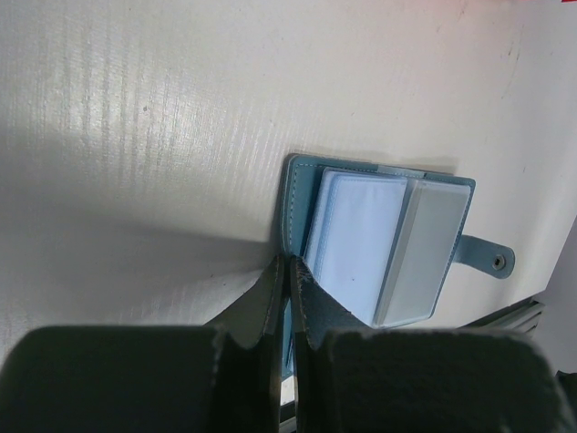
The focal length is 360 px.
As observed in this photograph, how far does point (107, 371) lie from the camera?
3.1 cm

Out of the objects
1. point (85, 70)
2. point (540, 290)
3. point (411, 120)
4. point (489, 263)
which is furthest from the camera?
point (540, 290)

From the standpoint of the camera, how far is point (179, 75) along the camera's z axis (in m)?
0.101

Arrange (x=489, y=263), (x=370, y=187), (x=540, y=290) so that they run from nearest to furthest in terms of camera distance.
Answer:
(x=370, y=187)
(x=489, y=263)
(x=540, y=290)

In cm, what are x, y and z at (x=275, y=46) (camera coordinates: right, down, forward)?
(-0.4, -5.6, 11.9)

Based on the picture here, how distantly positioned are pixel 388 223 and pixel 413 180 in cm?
2.7

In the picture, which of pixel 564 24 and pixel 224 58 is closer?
pixel 224 58

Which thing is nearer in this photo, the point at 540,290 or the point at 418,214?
the point at 418,214

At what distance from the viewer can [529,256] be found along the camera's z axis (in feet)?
1.523

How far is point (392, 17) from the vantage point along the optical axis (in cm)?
15.2

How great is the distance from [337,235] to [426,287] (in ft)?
0.344

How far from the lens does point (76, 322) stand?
10.2cm

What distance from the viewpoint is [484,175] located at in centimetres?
27.2

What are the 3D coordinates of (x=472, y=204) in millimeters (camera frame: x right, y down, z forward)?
(143, -9, 275)

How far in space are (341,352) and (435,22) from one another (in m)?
0.189

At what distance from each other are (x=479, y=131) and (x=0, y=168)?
26.0 centimetres

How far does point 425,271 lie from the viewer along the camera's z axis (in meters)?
0.222

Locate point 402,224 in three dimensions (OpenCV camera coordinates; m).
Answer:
(0.061, 0.004, 0.190)

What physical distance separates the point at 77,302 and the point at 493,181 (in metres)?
0.301

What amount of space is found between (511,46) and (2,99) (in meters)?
0.278

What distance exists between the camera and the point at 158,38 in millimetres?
95

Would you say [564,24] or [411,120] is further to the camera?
[564,24]

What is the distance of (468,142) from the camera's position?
0.776 ft
